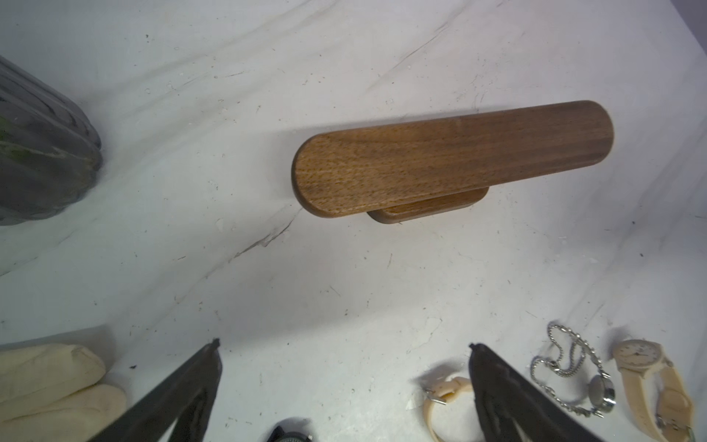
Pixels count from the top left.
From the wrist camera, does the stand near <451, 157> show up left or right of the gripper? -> right
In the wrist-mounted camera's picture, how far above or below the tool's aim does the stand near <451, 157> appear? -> 4.7 cm up
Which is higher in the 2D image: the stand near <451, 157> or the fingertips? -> the stand near <451, 157>
